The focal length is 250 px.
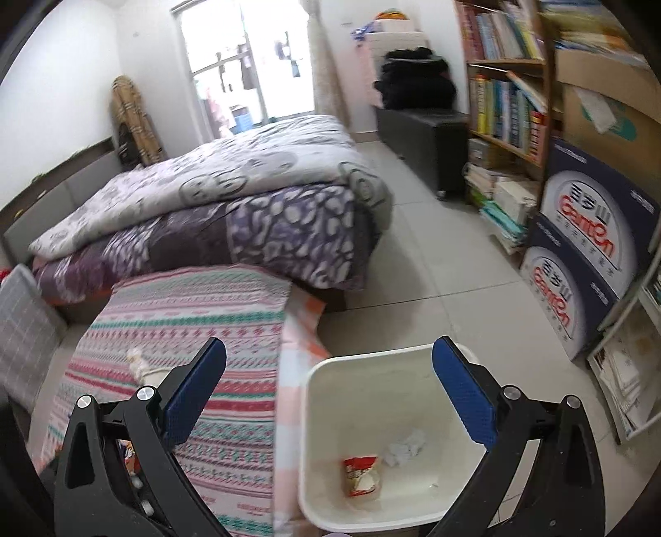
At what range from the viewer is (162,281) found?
0.516 metres

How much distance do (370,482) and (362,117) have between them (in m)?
2.522

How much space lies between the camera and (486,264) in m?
0.756

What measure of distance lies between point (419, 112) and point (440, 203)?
562mm

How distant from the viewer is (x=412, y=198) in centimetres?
117.5

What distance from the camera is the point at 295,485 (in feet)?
0.653

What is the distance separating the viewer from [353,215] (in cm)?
54.2

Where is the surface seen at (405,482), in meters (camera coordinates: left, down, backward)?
(-0.127, 0.362, -0.307)

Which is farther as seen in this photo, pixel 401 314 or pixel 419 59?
pixel 419 59

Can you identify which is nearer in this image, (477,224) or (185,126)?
(477,224)

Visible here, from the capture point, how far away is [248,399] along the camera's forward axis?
28.6 centimetres

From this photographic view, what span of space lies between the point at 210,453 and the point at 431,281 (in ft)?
2.366

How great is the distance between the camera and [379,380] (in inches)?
13.46

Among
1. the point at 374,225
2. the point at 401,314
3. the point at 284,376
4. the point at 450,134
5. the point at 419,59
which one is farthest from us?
the point at 419,59

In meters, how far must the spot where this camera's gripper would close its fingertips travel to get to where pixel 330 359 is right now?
0.201

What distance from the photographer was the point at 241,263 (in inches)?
21.38

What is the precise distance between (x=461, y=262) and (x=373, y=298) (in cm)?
33.9

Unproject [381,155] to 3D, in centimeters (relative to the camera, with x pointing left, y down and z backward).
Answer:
(-38.2, -87.0, -178.2)

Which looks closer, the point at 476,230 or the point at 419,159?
the point at 476,230

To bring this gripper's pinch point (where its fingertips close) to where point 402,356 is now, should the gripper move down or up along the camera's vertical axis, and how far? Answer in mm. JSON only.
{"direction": "down", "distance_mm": 75}

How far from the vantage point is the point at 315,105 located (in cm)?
195.4

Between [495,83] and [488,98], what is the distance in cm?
7.4

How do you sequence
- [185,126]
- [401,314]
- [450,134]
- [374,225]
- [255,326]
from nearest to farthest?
[255,326]
[374,225]
[401,314]
[450,134]
[185,126]

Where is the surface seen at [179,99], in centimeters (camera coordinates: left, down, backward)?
(154.4, -173.8, -182.0)

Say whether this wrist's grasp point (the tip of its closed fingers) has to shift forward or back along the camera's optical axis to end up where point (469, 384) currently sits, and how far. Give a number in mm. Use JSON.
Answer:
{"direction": "back", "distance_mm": 55}

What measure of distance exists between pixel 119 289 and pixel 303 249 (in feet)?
1.812

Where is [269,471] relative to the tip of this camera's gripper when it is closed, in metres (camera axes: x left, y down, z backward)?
(0.069, 0.185, -0.081)
